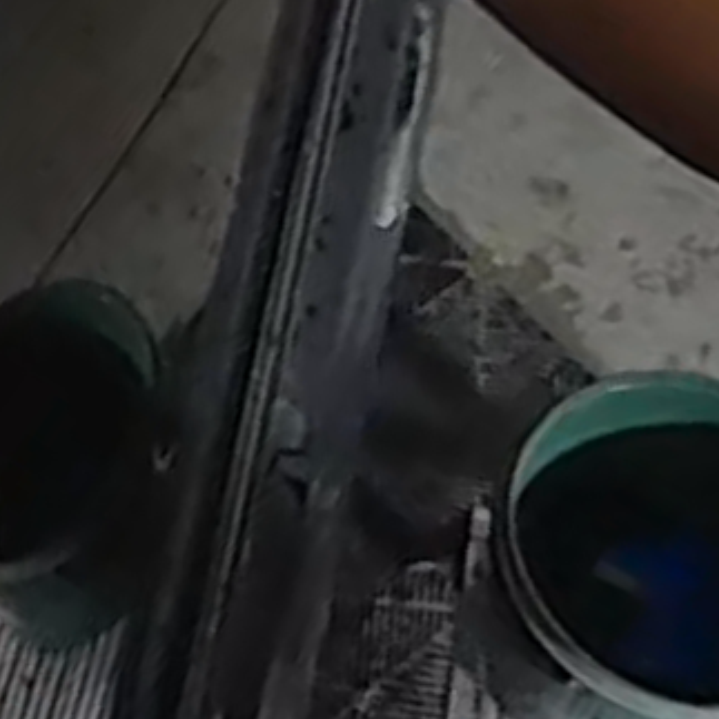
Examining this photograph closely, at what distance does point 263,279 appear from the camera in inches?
33.00

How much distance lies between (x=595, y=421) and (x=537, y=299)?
966 millimetres

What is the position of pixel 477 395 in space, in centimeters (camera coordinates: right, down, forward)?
(16.7, 4.9, 226.4)

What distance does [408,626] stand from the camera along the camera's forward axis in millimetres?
2110

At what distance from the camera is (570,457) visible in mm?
1455

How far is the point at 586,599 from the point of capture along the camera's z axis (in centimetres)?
152.8

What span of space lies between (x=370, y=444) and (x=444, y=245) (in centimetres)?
35.5

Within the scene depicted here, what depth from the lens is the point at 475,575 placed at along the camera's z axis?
5.381ft

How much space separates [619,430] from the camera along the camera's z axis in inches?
56.49

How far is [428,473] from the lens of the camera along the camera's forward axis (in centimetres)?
223.9

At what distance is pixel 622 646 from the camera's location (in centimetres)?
154.0

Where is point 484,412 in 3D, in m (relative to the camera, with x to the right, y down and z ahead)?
(0.175, 0.074, 2.253)

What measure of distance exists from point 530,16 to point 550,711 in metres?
1.143

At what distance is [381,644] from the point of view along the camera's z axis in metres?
2.101

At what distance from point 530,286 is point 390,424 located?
1.124ft

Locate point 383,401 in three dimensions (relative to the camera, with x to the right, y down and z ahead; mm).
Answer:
(32, 58, 2200)
